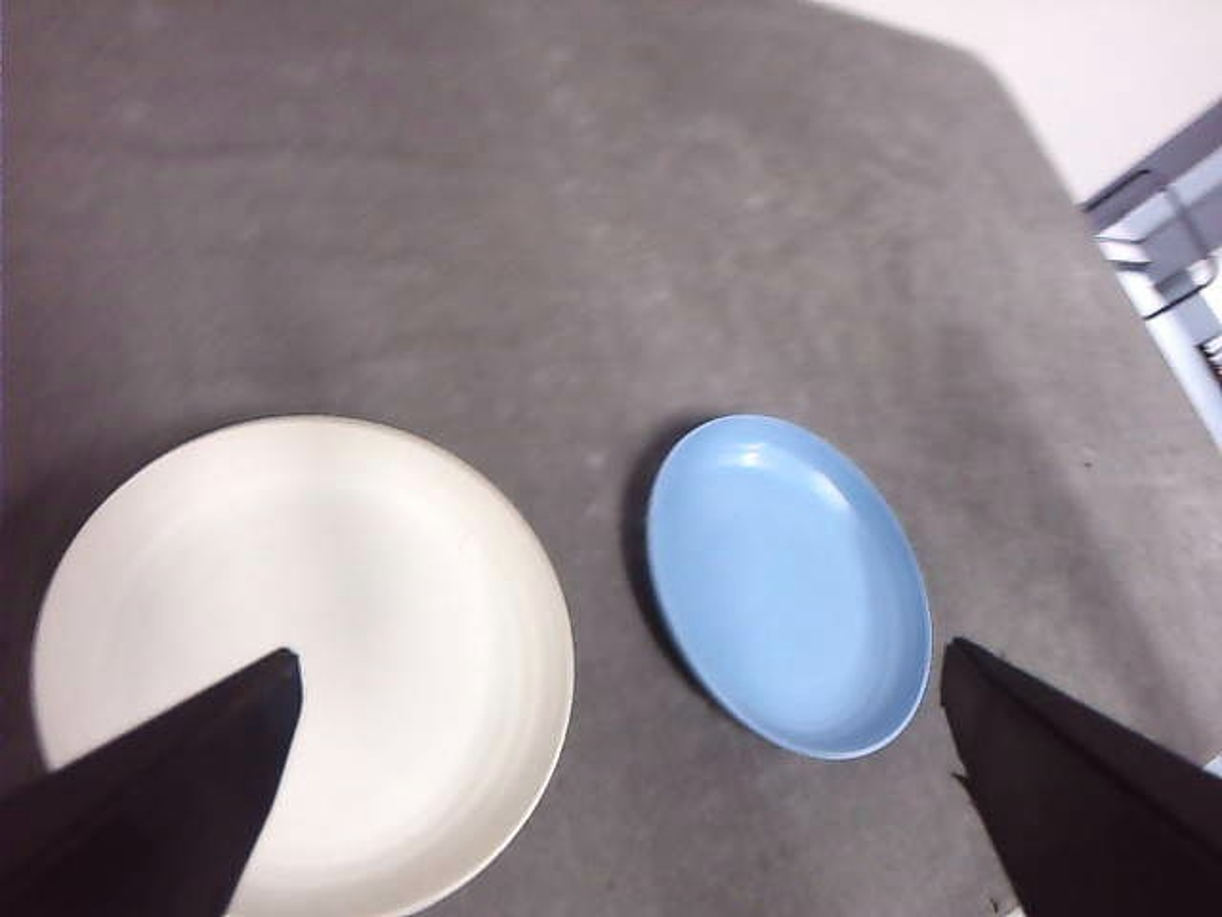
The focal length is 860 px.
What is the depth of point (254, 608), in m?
0.360
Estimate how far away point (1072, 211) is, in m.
1.016
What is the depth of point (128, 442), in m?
0.364
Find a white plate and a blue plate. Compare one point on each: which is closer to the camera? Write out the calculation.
White plate: pixel (337, 539), depth ≈ 38.9 cm
Blue plate: pixel (783, 562), depth ≈ 51.8 cm
Comparison: 38.9 < 51.8
Answer: white plate
